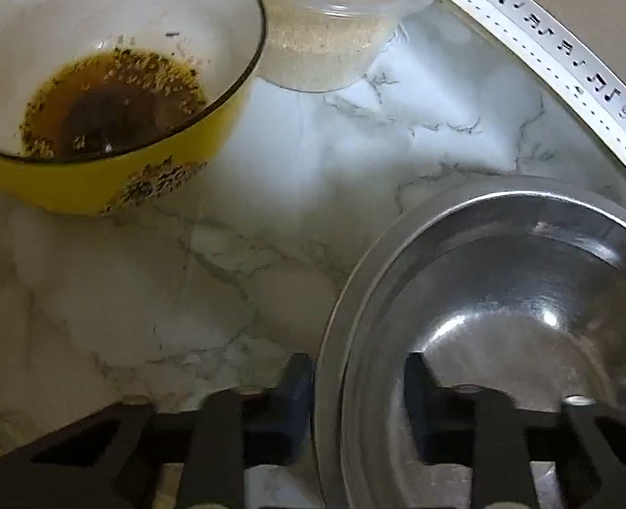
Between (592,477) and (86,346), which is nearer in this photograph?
(592,477)

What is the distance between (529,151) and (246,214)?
6.11 inches

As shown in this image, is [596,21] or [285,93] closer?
[596,21]

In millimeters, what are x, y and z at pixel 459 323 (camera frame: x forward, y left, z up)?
(200, -59, -28)

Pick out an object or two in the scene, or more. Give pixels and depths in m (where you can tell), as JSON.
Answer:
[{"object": "clear tub", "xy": [330, 40]}, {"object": "yellow bowl", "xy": [103, 75], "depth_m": 0.221}, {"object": "large steel bowl", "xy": [541, 327], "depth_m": 0.205}]

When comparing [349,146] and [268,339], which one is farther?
[349,146]

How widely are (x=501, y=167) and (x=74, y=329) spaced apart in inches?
8.93

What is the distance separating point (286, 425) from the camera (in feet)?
0.316

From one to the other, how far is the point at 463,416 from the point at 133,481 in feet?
0.208

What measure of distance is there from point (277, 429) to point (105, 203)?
10.6 cm

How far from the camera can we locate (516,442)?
0.252 ft

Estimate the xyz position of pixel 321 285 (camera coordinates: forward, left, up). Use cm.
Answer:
(21.6, -0.4, -1.3)

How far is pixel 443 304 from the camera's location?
195 millimetres

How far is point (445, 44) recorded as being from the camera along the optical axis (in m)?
0.261

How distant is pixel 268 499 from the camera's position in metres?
0.175

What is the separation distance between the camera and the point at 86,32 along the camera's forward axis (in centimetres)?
21.4

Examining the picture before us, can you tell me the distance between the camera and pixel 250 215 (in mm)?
225

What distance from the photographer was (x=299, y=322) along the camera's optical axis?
208 millimetres
